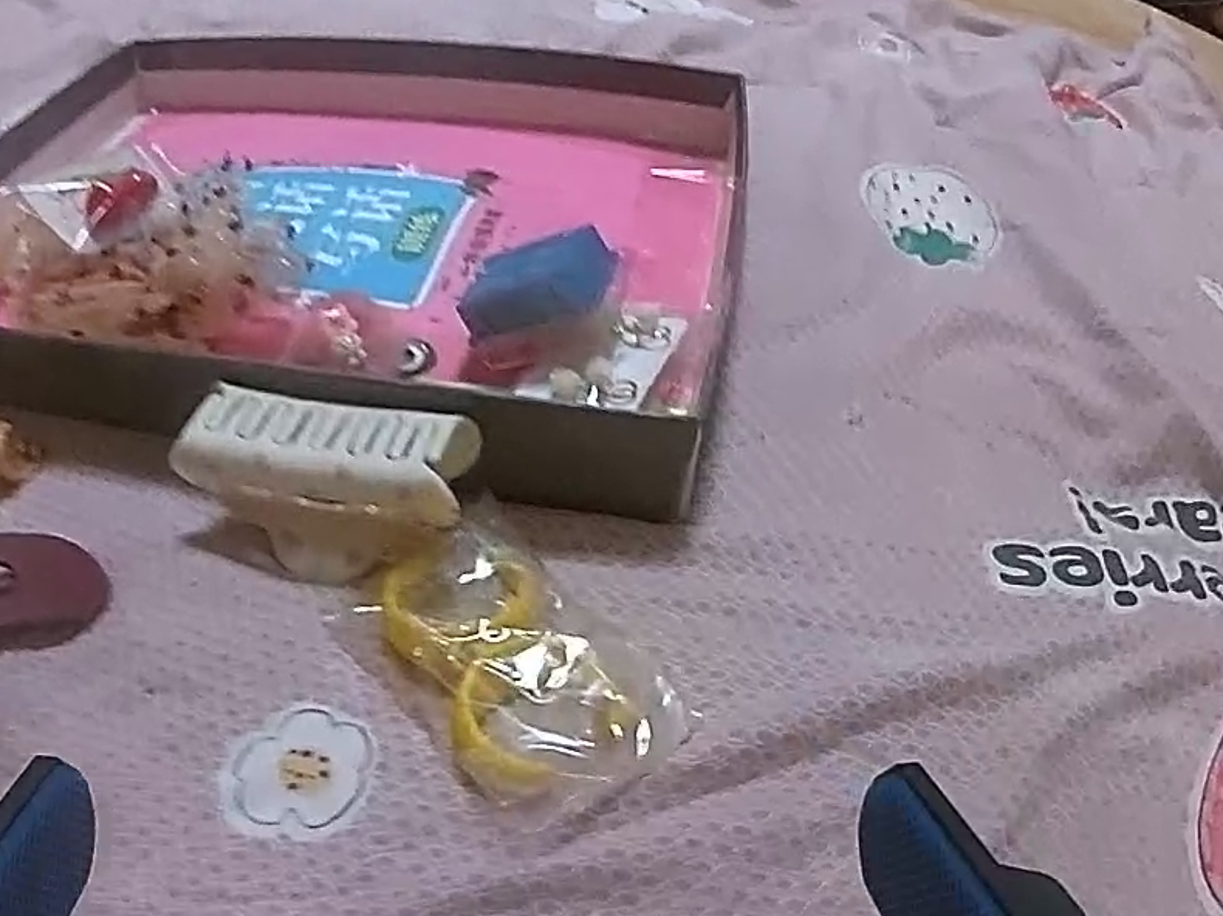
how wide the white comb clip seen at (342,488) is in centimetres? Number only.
4.6
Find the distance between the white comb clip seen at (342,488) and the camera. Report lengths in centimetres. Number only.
22.9
